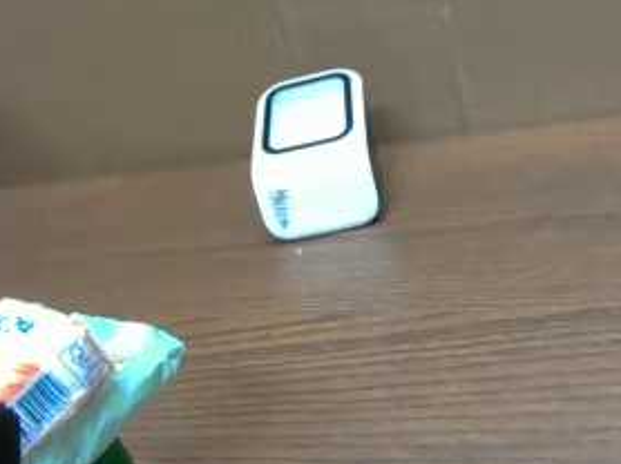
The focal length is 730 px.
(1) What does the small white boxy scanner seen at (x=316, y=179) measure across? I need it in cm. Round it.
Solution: 9 centimeters
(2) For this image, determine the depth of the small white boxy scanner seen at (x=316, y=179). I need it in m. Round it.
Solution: 0.53 meters
